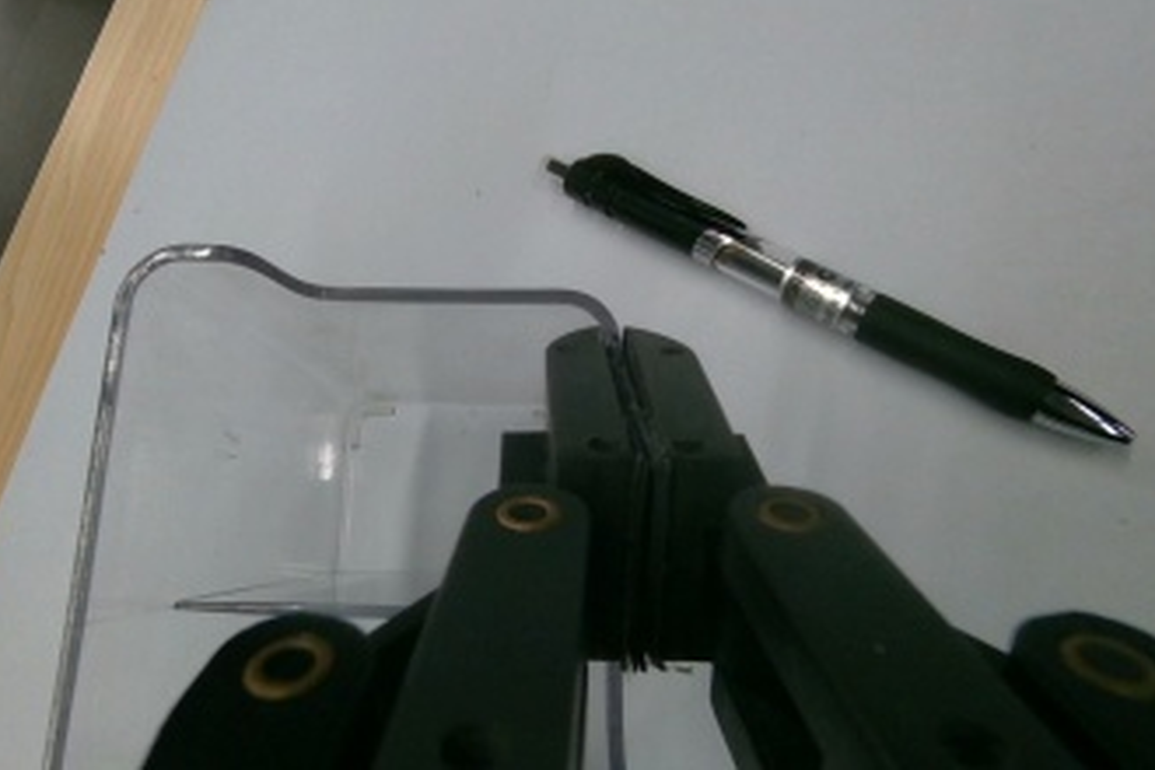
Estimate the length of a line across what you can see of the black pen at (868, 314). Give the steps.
True span: about 14.0 cm
Edges: (567, 165), (1128, 443)
Apparent span = sqrt((1128 - 567)^2 + (443 - 165)^2) = 626 px
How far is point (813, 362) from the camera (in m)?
0.177
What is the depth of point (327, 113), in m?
0.264
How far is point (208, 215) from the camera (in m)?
0.271
